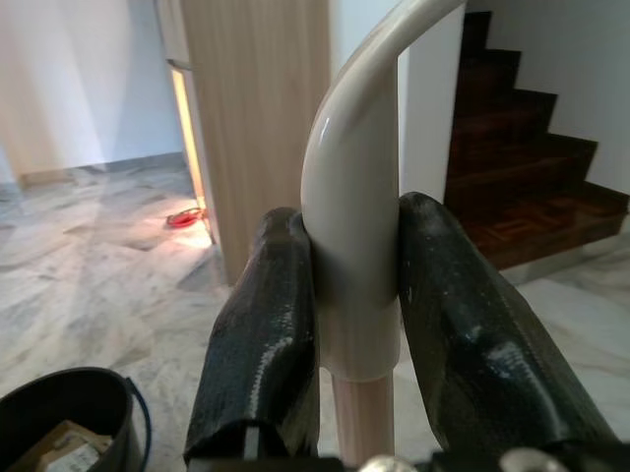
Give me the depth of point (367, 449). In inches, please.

Point (367, 449) sits about 4.6 inches away.

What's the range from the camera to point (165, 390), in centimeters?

It's 107.2 centimeters away.

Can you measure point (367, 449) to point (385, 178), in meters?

Straight line: 0.084 meters.

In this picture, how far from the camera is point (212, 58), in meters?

It's about 1.165 meters away.

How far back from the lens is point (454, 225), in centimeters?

7.9 centimeters.

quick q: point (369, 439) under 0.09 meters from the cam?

no

